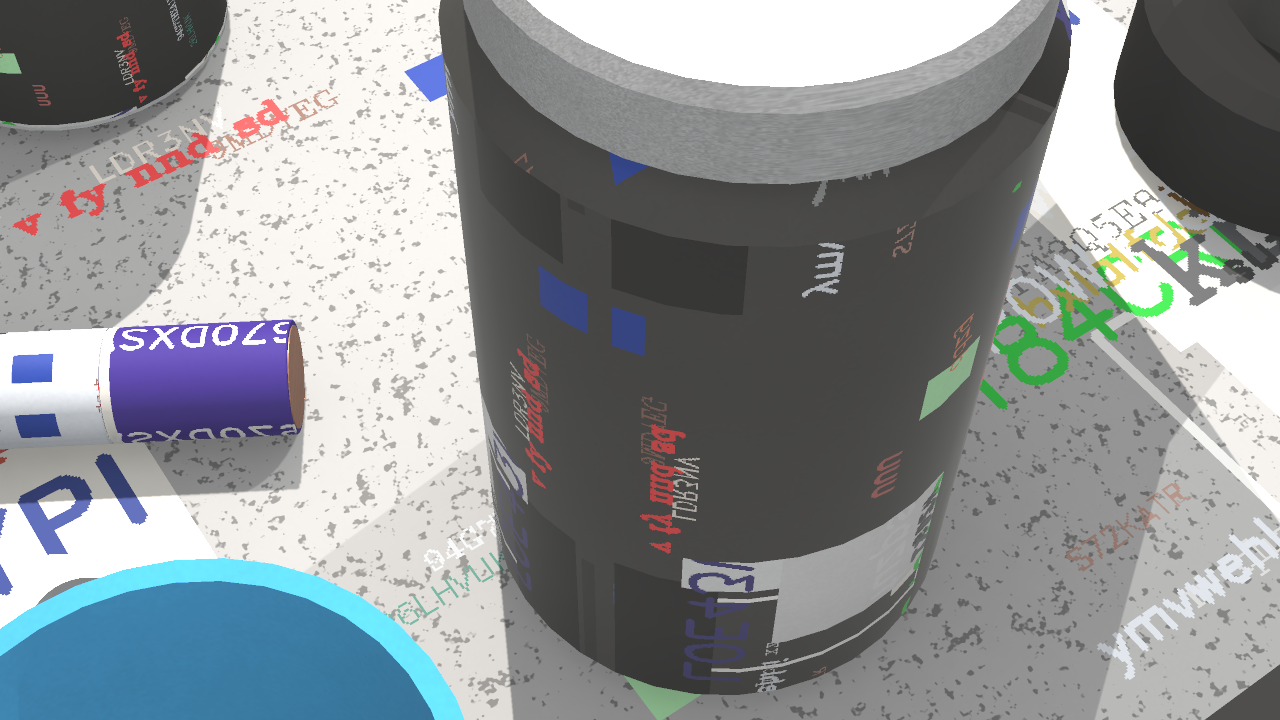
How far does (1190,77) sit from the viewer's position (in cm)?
34.2

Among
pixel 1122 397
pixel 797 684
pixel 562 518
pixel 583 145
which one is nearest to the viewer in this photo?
pixel 583 145

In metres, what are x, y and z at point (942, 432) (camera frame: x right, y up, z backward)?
(0.043, -0.010, -0.253)

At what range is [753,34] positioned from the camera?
0.192 m

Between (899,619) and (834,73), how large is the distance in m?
0.143

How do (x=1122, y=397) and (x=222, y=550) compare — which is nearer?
(x=222, y=550)

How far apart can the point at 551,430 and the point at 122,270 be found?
140 millimetres

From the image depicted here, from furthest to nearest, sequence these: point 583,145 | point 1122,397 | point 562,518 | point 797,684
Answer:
point 1122,397 > point 797,684 > point 562,518 > point 583,145

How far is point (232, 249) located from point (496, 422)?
0.363ft

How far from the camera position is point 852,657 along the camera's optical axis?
29.6 cm

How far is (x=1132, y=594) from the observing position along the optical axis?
311 millimetres

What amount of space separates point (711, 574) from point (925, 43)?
97 millimetres

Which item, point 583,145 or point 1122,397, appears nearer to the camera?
point 583,145

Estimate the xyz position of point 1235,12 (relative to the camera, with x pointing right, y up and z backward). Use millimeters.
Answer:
(116, 68, -347)

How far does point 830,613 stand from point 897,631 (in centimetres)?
3.4

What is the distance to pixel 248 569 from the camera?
0.205 metres

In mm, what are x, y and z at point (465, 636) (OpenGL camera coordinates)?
(-30, -47, -305)

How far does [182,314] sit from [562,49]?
0.175m

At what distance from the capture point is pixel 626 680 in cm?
30.1

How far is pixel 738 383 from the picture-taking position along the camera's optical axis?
0.222m

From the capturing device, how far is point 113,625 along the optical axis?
8.11 inches

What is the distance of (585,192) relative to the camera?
20.3 cm
